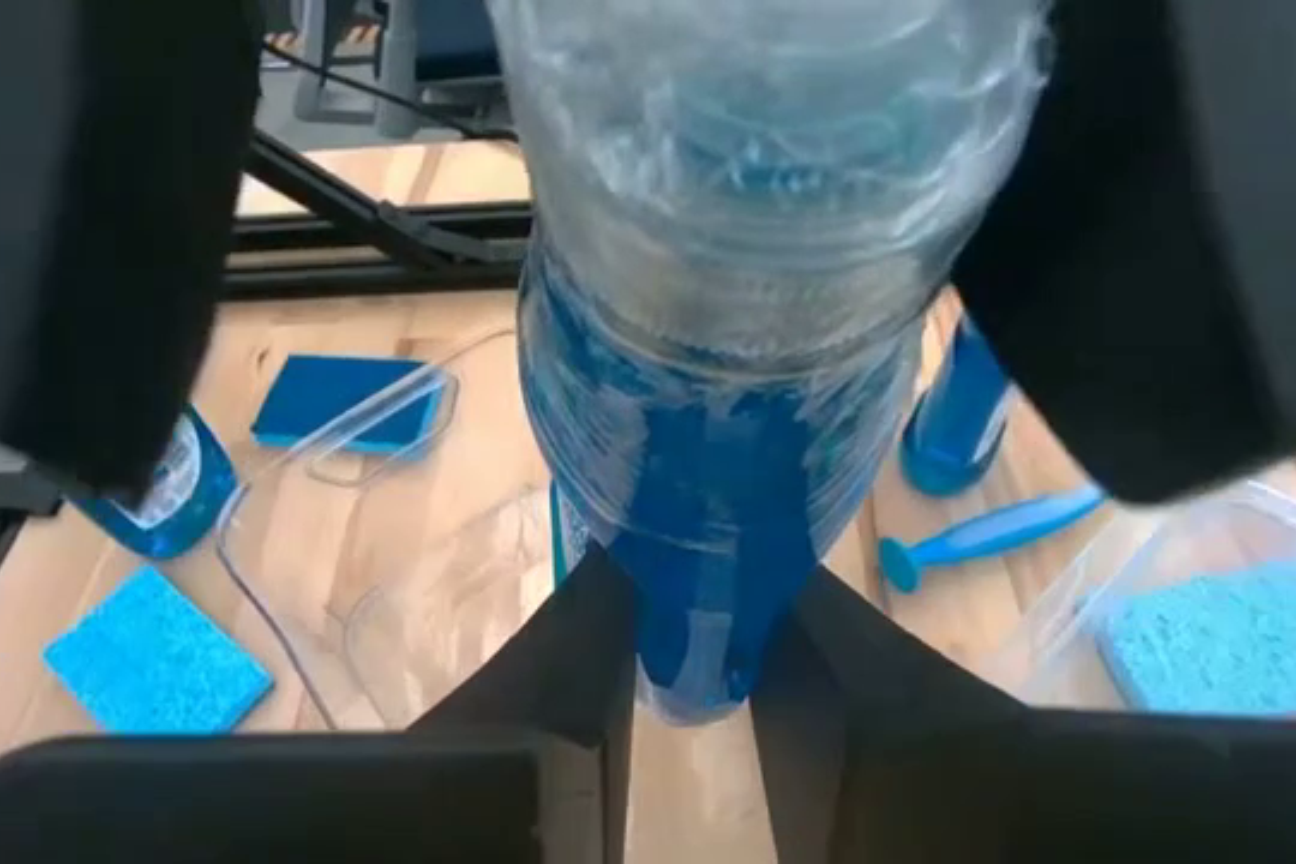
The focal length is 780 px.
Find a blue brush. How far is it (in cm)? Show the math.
Position in the image: (987, 529)
Edges: (881, 569), (1098, 508)
Span in the image = sqrt((1098 - 881)^2 + (569 - 508)^2) = 225 px
Actual span ≈ 11.4 cm
Distance from the camera = focal length * actual span / span in the image = 780 * 11.4 / 225 = 39.5 cm
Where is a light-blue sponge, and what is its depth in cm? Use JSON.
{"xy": [1225, 637], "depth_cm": 34.2}
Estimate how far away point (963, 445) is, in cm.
38.6
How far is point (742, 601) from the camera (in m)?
0.087
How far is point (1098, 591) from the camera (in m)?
0.371
